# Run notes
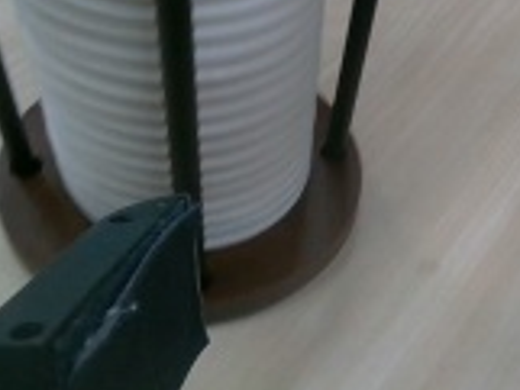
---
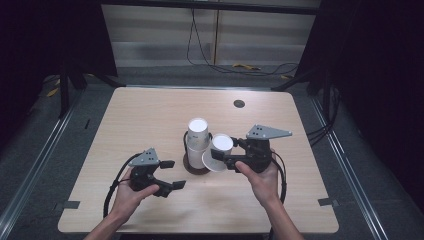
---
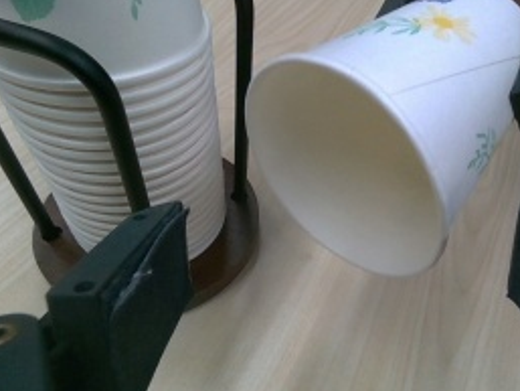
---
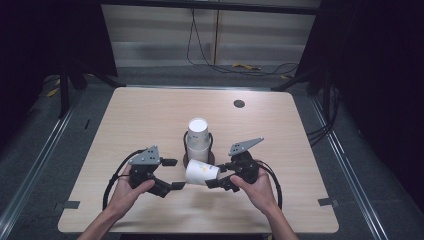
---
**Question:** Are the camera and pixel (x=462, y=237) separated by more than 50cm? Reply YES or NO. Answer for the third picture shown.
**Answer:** NO

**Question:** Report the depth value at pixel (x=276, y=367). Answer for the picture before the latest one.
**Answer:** 18.8cm

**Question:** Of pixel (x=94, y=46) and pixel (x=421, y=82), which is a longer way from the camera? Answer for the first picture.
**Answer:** pixel (x=421, y=82)

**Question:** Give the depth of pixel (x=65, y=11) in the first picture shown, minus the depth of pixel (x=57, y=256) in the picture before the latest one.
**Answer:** -6.2cm

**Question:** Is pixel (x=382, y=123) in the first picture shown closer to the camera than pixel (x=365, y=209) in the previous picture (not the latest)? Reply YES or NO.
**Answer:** NO

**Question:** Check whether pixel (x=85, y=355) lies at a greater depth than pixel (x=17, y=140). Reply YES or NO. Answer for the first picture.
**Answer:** NO

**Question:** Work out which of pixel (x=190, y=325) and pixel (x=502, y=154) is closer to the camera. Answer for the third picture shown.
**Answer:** pixel (x=190, y=325)

